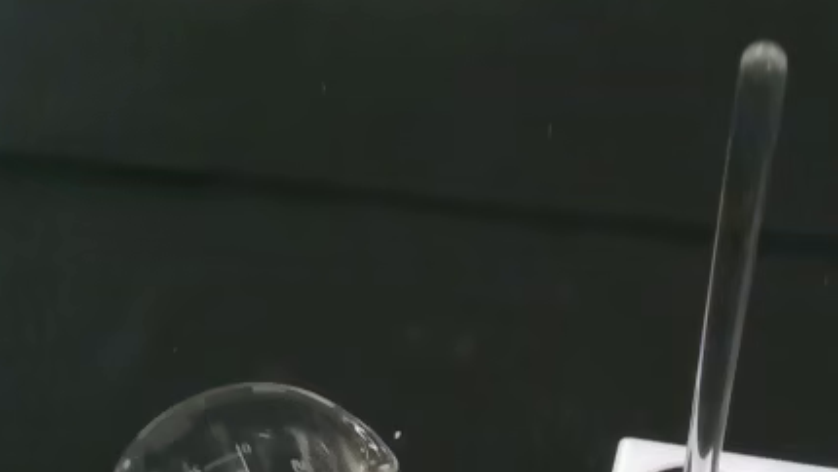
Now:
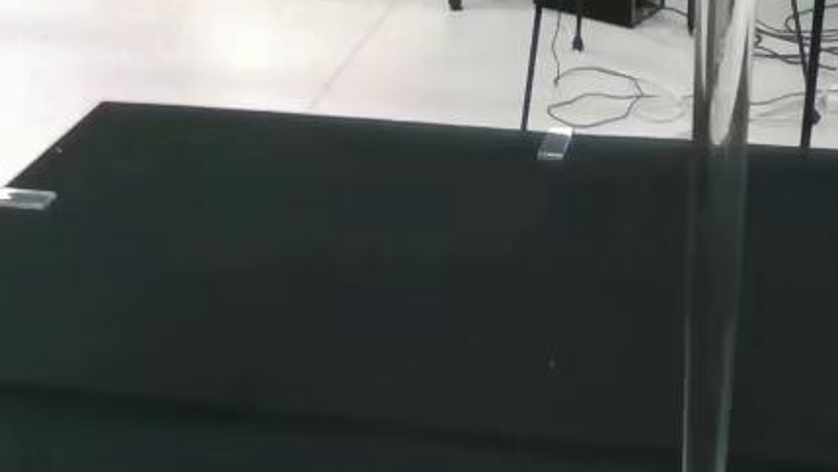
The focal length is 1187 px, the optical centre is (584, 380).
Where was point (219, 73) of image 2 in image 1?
out of view
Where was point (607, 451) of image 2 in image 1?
[607, 226]
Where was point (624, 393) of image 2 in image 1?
[627, 163]
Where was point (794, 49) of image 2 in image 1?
out of view
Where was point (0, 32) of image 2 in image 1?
out of view
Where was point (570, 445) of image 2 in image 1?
[568, 220]
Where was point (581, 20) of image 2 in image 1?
out of view
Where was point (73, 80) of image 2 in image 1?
out of view
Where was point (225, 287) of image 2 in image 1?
[199, 47]
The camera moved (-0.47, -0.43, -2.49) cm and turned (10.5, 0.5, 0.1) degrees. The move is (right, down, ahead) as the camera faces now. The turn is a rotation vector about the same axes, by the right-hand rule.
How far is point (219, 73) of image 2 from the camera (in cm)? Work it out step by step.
In image 1: out of view, so can't triangulate
Depth ≈ 262.4 cm
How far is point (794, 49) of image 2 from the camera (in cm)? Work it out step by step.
In image 1: out of view, so can't triangulate
Depth ≈ 268.4 cm
